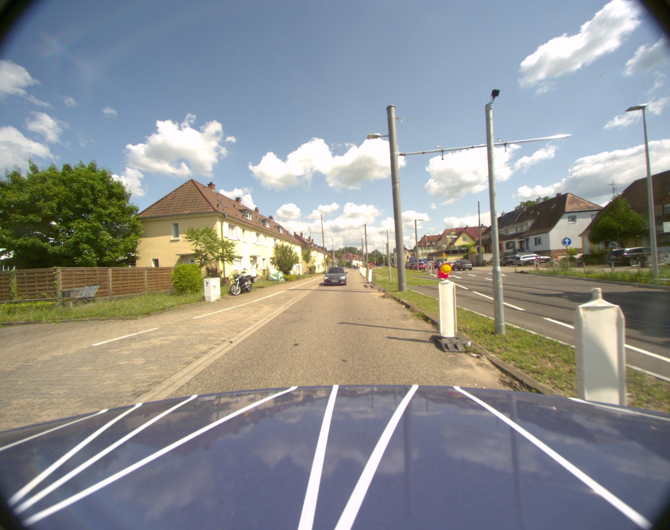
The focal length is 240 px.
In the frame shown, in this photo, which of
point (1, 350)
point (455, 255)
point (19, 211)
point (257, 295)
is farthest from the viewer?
point (455, 255)

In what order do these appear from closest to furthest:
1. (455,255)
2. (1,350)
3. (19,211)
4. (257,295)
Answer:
(1,350) → (257,295) → (19,211) → (455,255)

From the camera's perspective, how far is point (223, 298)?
1246 centimetres

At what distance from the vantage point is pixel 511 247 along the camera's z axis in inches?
1750

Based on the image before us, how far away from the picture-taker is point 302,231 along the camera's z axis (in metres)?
62.7

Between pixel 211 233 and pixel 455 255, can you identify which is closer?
pixel 211 233

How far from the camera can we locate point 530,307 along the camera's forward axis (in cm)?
812

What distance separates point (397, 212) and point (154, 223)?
2032cm

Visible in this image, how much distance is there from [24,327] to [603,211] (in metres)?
49.4

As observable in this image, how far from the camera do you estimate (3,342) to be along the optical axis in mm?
6008

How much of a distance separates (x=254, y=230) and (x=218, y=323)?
20.7 metres

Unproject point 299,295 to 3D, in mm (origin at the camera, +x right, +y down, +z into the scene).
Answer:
(-2012, 1572, 13061)

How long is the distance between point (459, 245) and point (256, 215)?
58.1 meters

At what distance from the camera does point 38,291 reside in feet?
30.8

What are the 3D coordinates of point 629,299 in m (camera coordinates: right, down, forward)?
(10.31, 1.12, 8.28)

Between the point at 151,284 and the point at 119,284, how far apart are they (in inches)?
71.8

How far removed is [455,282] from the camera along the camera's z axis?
58.8ft

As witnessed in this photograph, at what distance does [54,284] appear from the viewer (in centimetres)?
930

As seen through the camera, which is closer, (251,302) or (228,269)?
(251,302)

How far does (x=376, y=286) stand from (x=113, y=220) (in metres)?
19.7

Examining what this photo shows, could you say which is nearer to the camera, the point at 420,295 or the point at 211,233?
the point at 420,295

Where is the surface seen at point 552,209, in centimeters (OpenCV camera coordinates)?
(3486, -938, 3794)

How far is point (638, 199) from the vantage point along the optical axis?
2598cm
